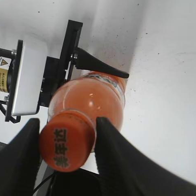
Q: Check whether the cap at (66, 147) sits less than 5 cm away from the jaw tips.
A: yes
